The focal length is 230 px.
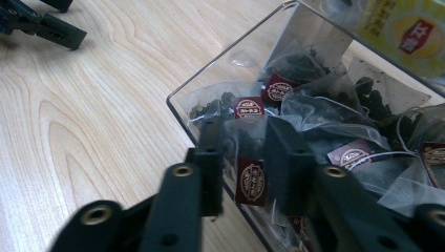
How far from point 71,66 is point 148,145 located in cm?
13.0

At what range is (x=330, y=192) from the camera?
61mm

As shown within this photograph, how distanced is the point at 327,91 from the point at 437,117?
52 mm

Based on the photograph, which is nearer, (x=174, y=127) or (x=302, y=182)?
(x=302, y=182)

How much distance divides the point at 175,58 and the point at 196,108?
150 mm

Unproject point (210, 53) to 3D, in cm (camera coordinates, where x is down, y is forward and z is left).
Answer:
(-9.1, 28.5, 1.5)

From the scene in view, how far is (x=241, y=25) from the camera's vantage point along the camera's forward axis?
0.332 metres

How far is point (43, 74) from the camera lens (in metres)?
0.227

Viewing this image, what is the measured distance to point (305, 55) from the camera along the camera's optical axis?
0.154m

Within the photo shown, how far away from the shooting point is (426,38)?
0.234 ft

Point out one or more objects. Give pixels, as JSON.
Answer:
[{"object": "clear box", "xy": [210, 79]}]

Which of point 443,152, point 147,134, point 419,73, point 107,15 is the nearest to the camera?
point 419,73

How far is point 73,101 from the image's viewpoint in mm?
213

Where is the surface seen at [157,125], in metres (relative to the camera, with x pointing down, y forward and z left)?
(0.000, 0.211, 0.060)

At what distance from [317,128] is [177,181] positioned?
80mm

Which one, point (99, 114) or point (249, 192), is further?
point (99, 114)

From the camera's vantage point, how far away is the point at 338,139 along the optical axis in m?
0.120

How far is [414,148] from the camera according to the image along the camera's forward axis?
4.30 inches
